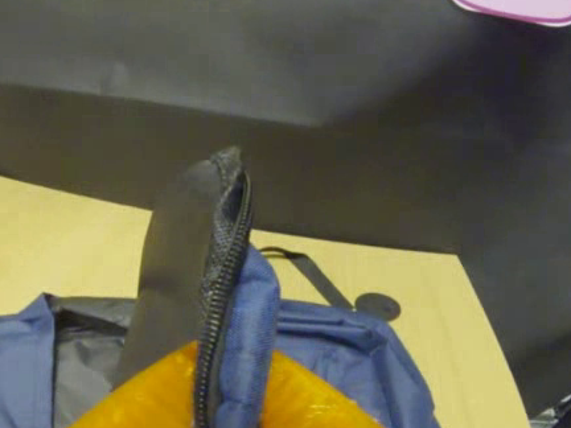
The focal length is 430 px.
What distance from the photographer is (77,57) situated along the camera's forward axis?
1.632 ft

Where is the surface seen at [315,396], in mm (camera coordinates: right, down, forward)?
(10, 60, 112)

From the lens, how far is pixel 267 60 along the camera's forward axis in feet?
1.526

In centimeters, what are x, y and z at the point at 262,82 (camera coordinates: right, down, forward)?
(-2.5, -17.6, 47.7)

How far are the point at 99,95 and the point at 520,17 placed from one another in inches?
21.52

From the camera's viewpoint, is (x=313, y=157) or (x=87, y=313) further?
(x=313, y=157)

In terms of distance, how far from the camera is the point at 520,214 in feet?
1.675

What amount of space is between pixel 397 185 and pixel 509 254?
0.208 m

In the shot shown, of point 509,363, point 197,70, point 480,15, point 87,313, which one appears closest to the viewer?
point 87,313

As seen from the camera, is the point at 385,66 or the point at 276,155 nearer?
the point at 385,66

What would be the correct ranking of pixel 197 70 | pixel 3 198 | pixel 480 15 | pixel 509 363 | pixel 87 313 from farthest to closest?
pixel 509 363 > pixel 3 198 > pixel 197 70 > pixel 480 15 > pixel 87 313

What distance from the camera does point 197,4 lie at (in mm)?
450

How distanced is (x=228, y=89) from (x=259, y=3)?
126mm

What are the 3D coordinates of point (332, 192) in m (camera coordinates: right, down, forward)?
(0.061, -0.031, 0.546)

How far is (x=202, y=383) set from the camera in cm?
11.0

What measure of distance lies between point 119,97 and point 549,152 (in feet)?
1.865

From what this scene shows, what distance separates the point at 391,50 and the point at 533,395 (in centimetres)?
72.3

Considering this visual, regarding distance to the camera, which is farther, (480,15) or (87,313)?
(480,15)

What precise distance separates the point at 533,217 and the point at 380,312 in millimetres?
258

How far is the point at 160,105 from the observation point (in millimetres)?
506

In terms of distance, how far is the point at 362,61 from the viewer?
0.445 m

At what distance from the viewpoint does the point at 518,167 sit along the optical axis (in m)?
0.479

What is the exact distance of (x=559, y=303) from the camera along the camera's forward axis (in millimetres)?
532
